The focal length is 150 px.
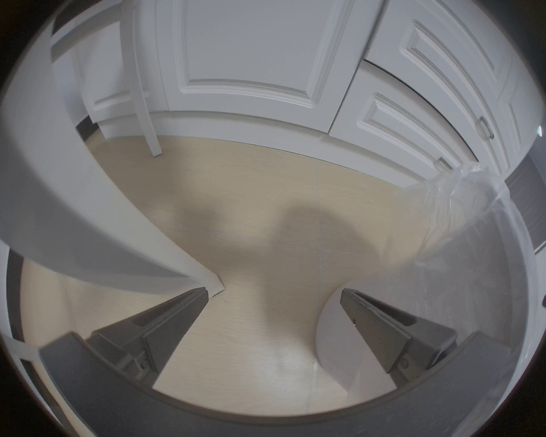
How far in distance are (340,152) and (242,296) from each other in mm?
398

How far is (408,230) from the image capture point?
32.2 centimetres

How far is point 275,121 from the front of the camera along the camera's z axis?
0.306 m

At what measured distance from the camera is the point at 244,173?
0.319 m

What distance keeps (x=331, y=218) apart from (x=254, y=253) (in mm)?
175

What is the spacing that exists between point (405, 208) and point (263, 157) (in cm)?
44.9

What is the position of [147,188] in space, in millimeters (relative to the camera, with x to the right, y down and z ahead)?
(-281, -67, 265)

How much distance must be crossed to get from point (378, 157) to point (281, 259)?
1.225 ft

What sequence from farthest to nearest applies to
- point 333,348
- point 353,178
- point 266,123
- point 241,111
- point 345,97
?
point 353,178 → point 266,123 → point 241,111 → point 345,97 → point 333,348

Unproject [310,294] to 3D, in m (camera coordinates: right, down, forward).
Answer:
(0.061, 0.124, 0.220)

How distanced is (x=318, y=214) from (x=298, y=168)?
0.135m

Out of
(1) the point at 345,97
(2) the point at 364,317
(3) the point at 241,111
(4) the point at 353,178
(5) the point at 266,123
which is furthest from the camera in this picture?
(4) the point at 353,178

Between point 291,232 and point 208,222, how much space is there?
5.94 inches

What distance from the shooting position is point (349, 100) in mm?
227

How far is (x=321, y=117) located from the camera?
27.3 centimetres

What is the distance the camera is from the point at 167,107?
0.862ft

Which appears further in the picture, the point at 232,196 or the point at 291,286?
the point at 232,196

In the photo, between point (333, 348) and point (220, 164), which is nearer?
point (333, 348)

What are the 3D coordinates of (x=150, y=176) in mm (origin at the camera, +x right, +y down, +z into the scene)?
(-290, -101, 281)

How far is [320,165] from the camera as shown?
0.375m

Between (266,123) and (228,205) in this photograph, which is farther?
(266,123)

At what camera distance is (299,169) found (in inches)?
13.88

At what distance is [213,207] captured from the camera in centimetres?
26.9
